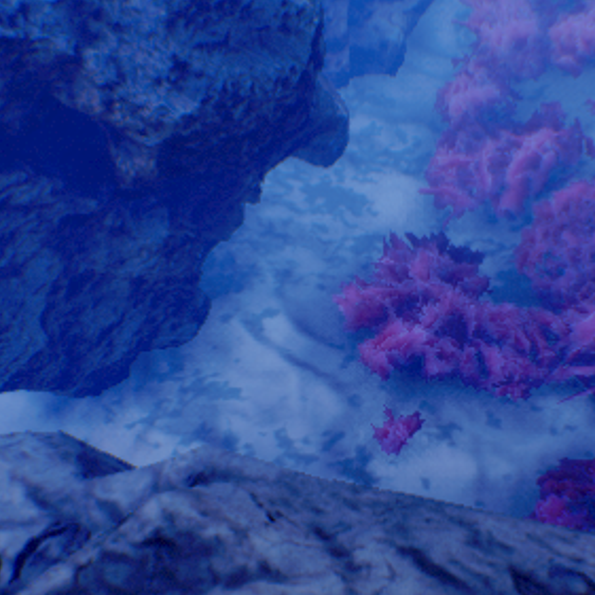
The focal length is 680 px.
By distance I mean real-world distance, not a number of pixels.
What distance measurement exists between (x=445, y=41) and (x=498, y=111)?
1.65 metres

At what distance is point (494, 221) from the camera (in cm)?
820

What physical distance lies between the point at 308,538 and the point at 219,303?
4.95m

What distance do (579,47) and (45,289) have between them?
6.79m

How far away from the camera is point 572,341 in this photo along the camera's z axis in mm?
6176

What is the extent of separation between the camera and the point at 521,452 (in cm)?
556

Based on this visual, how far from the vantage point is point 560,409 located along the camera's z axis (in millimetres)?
5904

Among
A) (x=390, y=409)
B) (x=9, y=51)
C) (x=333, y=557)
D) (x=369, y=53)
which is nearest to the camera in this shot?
(x=333, y=557)

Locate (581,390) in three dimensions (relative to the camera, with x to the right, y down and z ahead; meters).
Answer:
(2.56, 0.84, 5.71)

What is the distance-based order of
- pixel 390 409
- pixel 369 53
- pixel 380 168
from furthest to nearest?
pixel 369 53
pixel 380 168
pixel 390 409

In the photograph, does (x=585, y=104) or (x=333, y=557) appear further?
(x=585, y=104)

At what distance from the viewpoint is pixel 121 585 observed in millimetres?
2824

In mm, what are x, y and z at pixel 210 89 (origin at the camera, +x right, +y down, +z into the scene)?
(-618, -1580, 5618)

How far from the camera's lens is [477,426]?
5.87m

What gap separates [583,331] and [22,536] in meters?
4.89

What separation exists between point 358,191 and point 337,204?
1.30ft

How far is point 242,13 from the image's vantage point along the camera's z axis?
19.2ft

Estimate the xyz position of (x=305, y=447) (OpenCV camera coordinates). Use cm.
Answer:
(12, 139, 611)

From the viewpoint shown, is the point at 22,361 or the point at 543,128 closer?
the point at 22,361

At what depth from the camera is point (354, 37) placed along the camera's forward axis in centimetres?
1031

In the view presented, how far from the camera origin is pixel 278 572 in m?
2.93

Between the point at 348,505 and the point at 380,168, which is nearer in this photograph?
the point at 348,505

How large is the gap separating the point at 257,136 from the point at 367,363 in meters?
2.33
